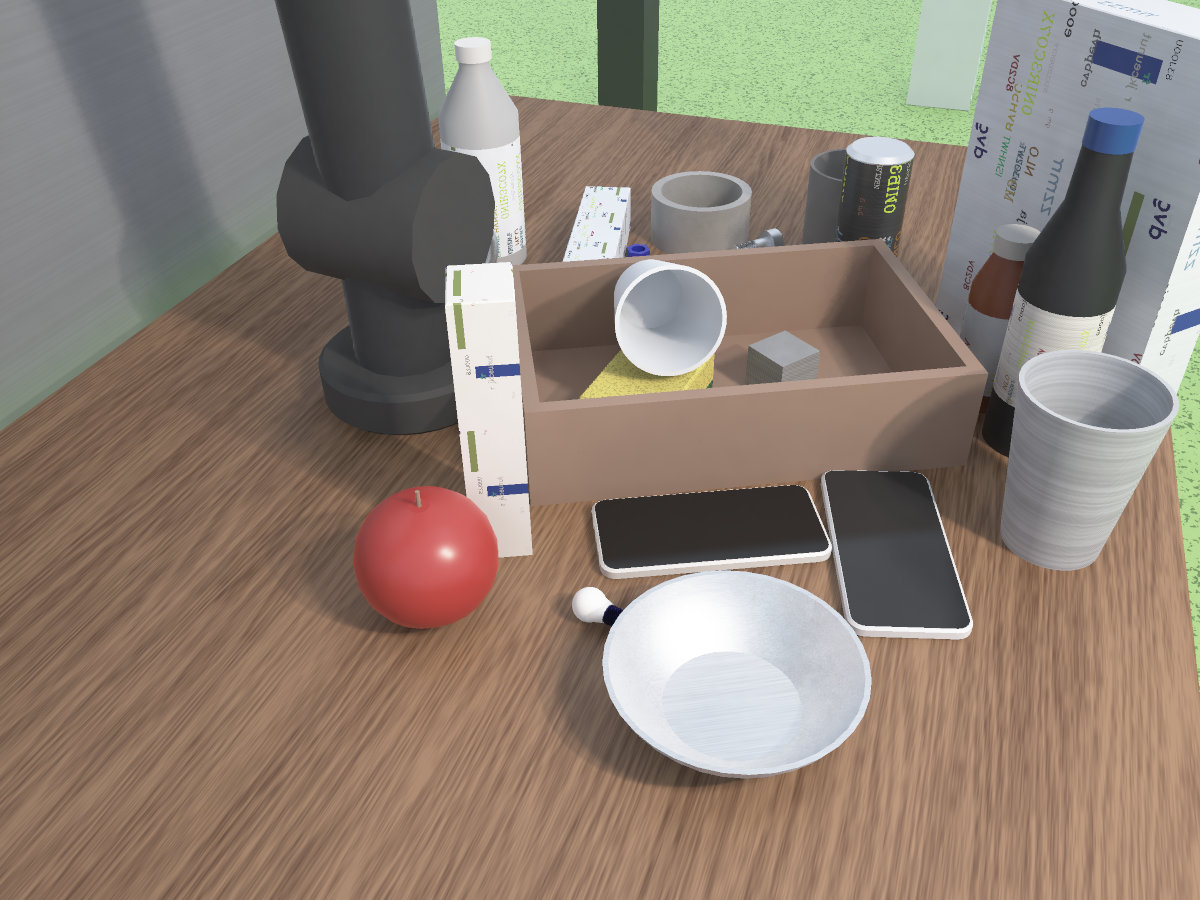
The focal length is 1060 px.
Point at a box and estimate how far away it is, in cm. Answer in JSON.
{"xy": [490, 398], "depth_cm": 58.6}
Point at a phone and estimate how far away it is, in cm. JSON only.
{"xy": [893, 556], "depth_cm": 64.3}
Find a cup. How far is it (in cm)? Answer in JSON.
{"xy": [668, 317], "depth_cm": 80.6}
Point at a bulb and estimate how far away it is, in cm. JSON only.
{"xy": [594, 607], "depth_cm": 60.1}
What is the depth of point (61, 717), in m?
0.56
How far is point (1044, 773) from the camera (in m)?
0.53
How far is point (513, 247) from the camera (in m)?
0.96
